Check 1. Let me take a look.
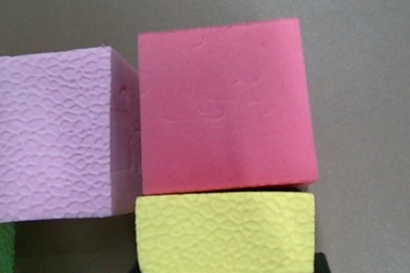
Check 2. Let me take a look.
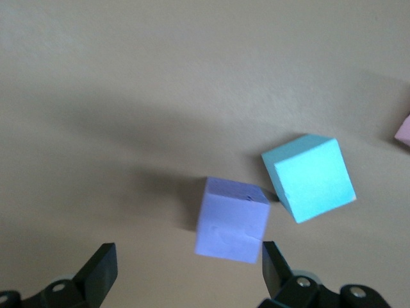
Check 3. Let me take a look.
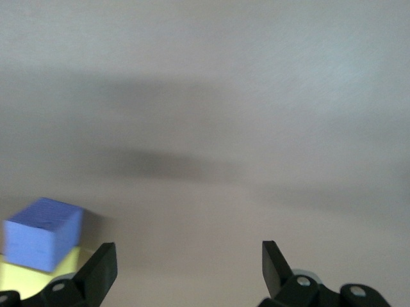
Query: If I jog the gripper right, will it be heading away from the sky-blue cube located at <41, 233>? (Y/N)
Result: Y.
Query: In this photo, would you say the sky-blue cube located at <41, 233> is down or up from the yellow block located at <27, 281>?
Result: up
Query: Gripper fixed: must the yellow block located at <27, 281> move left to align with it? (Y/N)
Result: N.
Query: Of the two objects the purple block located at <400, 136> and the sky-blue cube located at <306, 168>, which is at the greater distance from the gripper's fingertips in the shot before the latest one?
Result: purple block
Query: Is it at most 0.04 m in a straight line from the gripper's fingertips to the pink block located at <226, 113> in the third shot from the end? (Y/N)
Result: N.
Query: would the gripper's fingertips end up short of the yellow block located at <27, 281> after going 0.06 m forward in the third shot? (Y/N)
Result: Y.
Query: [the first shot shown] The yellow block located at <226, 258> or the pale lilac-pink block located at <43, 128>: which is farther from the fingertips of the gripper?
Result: pale lilac-pink block
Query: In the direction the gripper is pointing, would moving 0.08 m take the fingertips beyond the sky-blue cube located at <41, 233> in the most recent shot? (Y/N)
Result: N.
